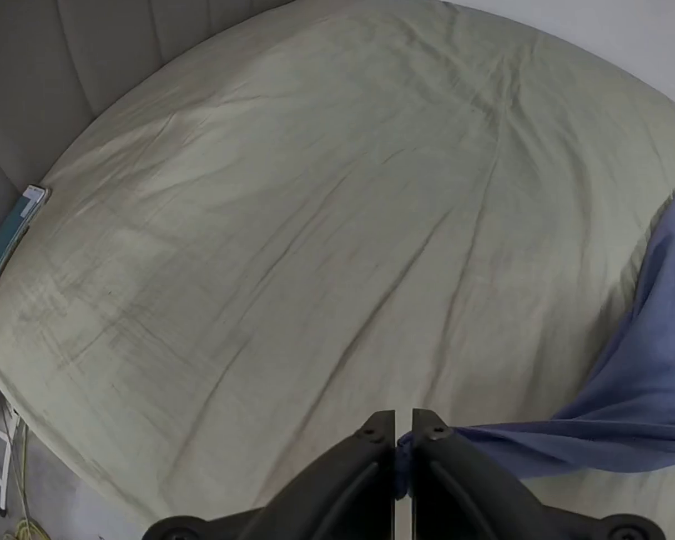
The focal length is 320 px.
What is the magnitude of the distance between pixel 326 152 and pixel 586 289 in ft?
0.798

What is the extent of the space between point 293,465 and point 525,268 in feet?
0.648

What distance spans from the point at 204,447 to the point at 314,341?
0.289ft

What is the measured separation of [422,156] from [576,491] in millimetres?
283

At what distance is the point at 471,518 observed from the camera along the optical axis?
0.161 feet

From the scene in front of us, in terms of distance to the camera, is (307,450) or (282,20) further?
(282,20)

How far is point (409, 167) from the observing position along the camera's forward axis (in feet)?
0.833

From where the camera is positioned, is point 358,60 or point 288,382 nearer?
point 288,382

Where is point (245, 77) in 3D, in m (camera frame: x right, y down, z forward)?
(-0.131, -0.251, 0.363)

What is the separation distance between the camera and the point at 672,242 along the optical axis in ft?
0.660

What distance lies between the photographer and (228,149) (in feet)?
0.910

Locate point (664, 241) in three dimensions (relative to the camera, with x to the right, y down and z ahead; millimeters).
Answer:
(331, -36, 202)

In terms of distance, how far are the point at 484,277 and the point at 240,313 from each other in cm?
16.0

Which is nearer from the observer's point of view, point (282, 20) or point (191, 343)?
point (191, 343)

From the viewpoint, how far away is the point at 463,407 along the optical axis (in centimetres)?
15.4

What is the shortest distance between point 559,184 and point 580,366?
0.182m

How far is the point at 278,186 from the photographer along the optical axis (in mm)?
246

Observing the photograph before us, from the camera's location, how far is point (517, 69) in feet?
1.306

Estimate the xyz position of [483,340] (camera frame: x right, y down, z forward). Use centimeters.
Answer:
(8.7, 4.3, 17.3)

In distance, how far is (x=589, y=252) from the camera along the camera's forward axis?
205 millimetres

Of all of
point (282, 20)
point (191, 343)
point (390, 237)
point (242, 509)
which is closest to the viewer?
point (242, 509)

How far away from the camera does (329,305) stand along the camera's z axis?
0.622 feet

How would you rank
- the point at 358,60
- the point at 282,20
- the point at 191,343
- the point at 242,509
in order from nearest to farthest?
the point at 242,509
the point at 191,343
the point at 358,60
the point at 282,20
